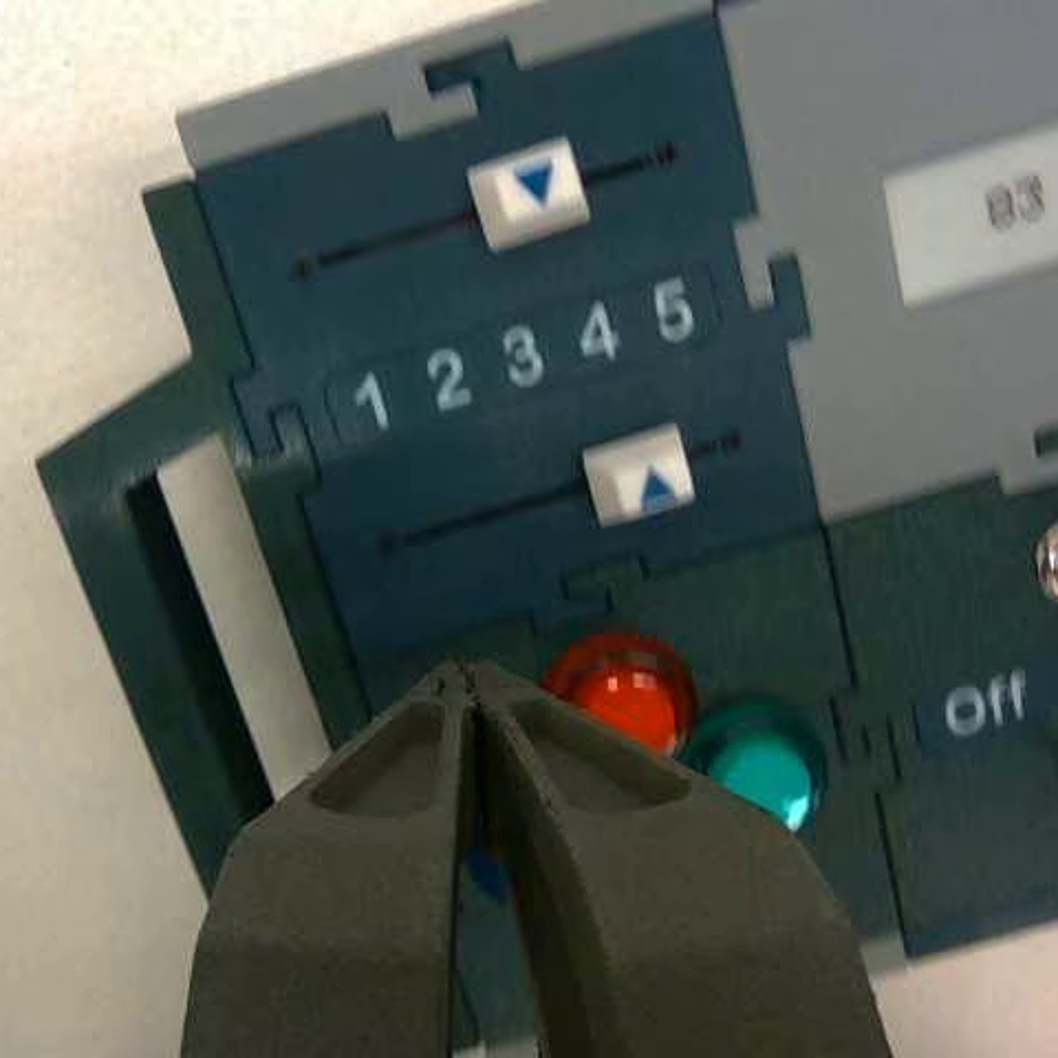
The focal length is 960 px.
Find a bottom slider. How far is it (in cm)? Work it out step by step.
Pixel: (640, 472)
Edges: (590, 491), (687, 462)
Size in the image = sqrt((687 - 590)**2 + (491 - 462)**2) = 101 px
True size ~ 1.9 cm
Distance from the camera = focal length * true size / size in the image = 960 * 1.9 / 101 = 18.1 cm
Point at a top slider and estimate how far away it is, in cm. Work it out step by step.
Pixel: (530, 192)
Edges: (476, 211), (579, 178)
Size in the image = sqrt((579 - 476)**2 + (211 - 178)**2) = 108 px
True size ~ 1.9 cm
Distance from the camera = focal length * true size / size in the image = 960 * 1.9 / 108 = 16.9 cm
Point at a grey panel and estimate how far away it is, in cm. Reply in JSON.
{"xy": [1019, 210], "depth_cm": 18.2}
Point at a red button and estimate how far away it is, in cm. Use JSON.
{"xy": [618, 686], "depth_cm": 19.2}
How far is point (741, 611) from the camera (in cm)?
19.7
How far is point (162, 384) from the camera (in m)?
0.184
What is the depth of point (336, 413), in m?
0.185
